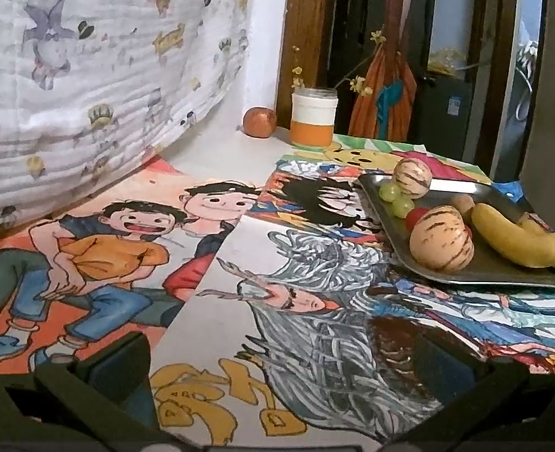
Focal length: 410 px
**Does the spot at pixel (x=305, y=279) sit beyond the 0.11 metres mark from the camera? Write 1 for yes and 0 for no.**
1

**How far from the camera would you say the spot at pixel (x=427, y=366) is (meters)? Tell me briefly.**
The depth at the spot at pixel (x=427, y=366) is 0.118 metres.

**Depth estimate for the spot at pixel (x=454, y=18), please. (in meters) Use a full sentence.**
The estimated depth of the spot at pixel (x=454, y=18) from the camera is 2.259 metres.

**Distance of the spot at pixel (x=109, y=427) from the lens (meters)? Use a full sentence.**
The z-distance from the camera to the spot at pixel (x=109, y=427) is 0.062 metres.

